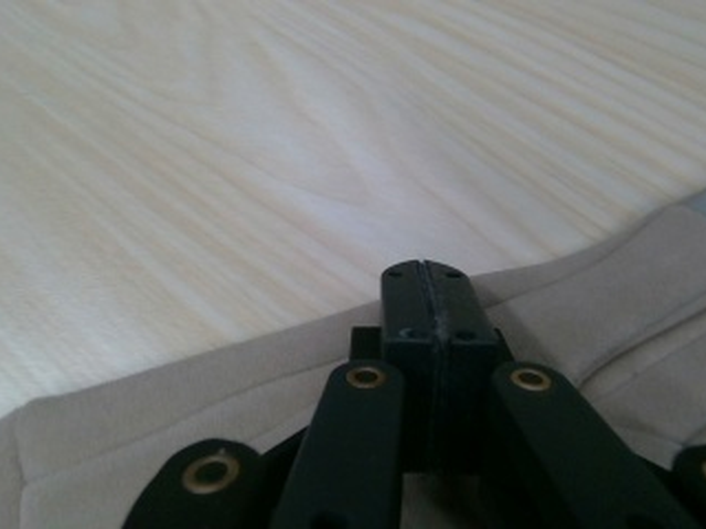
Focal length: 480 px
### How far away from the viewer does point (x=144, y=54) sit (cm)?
About 15.4 cm.

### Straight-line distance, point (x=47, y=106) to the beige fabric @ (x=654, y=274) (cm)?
~17.3 cm

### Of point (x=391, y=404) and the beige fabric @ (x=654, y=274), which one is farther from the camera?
I think the beige fabric @ (x=654, y=274).

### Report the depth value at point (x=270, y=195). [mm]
Point (x=270, y=195) sits about 133 mm away.

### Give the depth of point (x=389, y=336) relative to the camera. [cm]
About 7.7 cm from the camera.

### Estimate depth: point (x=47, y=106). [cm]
Close to 15.0 cm.

